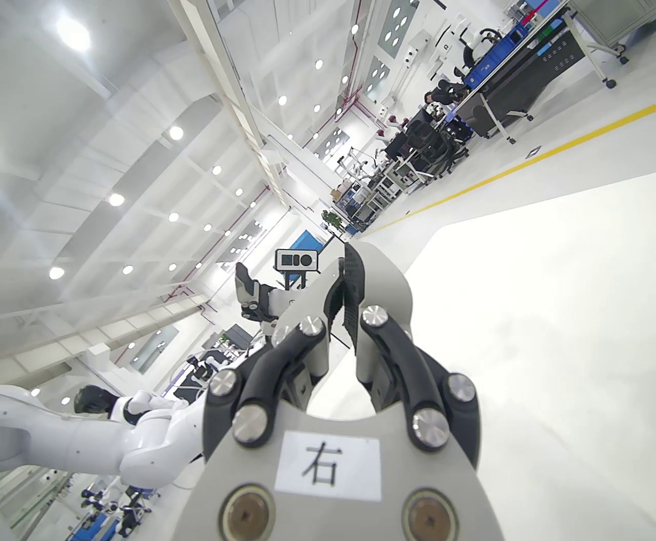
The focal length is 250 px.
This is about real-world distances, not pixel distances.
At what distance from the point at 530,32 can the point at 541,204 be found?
2675mm

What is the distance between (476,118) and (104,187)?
205.56 inches

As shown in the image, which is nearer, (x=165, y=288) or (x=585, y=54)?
(x=585, y=54)

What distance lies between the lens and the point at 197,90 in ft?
10.920

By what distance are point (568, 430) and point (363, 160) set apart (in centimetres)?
689.1

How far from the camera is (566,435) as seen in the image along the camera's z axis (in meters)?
0.167

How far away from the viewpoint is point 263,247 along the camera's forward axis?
646.9 centimetres

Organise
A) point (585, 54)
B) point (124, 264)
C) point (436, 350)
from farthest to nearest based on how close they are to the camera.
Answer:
1. point (124, 264)
2. point (585, 54)
3. point (436, 350)

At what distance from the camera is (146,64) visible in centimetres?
257.1

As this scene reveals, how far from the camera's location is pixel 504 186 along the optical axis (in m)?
2.211

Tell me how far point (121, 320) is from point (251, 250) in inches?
126.64

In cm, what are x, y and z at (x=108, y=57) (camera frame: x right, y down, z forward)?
(-236.9, -208.7, 221.4)

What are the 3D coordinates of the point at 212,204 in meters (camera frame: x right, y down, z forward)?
(-2.705, -1.184, 5.324)

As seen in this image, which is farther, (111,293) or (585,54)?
(111,293)

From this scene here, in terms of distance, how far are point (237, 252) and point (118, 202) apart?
3.164 meters

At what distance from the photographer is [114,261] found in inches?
155.94

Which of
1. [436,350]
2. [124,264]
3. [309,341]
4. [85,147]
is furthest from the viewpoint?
[124,264]

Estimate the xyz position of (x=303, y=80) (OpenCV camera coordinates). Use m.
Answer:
(-0.645, -3.650, 4.888)

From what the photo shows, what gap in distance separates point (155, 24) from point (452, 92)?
13.210 ft

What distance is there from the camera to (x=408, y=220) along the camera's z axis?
4.251 meters

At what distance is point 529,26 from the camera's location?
2.006 m

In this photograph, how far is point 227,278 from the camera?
6.256 meters

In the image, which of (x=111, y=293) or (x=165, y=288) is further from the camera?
(x=165, y=288)
